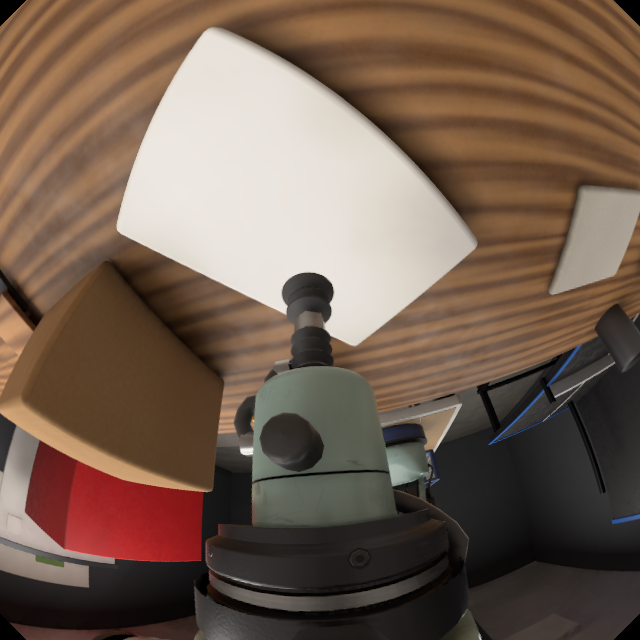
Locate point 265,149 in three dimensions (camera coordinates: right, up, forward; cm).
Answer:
(-3.5, 11.0, 14.2)

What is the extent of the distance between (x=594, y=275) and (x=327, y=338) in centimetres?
49.0

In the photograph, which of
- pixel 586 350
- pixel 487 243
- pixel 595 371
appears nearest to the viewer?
pixel 487 243

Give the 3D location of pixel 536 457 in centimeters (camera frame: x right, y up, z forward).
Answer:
(361.8, -229.8, 287.6)

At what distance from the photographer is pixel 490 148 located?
0.17m

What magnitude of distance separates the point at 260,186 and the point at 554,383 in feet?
6.02

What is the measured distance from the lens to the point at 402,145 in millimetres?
172

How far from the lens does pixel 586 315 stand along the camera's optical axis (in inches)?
14.22

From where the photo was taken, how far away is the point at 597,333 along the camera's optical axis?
0.40 m

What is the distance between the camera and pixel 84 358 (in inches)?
6.49

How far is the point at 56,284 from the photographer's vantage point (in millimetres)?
224

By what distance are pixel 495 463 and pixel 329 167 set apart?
19.346 ft

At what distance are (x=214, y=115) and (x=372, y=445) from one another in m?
0.19

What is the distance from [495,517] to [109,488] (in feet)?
19.02

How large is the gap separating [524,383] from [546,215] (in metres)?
4.03

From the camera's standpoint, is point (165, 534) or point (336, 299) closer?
point (336, 299)

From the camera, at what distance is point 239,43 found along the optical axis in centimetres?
8.7

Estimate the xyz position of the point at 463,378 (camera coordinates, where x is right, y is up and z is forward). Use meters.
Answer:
(0.287, -0.117, 0.461)

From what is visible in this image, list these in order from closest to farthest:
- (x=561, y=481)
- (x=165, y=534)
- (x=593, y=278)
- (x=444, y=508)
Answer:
(x=593, y=278)
(x=165, y=534)
(x=561, y=481)
(x=444, y=508)

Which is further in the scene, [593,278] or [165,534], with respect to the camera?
[165,534]

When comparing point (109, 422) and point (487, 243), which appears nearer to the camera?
point (109, 422)

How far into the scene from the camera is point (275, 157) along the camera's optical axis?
14.7 cm

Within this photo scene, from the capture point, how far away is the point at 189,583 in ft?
7.72
